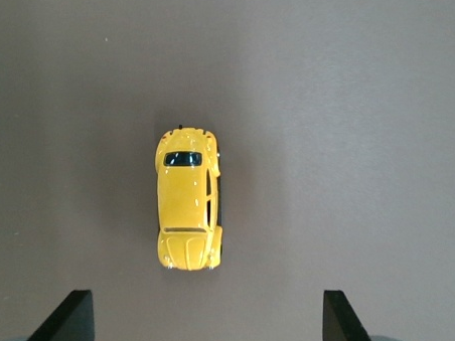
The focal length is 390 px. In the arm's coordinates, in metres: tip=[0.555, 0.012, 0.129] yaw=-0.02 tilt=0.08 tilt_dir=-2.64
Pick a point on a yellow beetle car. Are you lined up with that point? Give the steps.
Yellow beetle car: at (186, 158)
Where the gripper would land: (233, 208)
Gap right in the picture ≈ -0.028 m
Gap up in the picture ≈ 0.043 m
Picture right, in the arm's axes = (cos(yaw), sin(yaw)) = (cos(-0.02), sin(-0.02)) = (1.000, -0.020)
Picture up, in the arm's axes = (-sin(yaw), cos(yaw)) = (0.020, 1.000)
Move = gap right · picture right + gap up · picture up = -0.028 · (1.000, -0.020) + 0.043 · (0.020, 1.000) = (-0.027, 0.044) m
Target = tip + move = (0.555, 0.012) + (-0.027, 0.044) = (0.528, 0.056) m
Length of the move = √((-0.027)² + 0.044²) = 0.052 m
Lined up (within 0.02 m)? 0.052 ≥ 0.02, so no
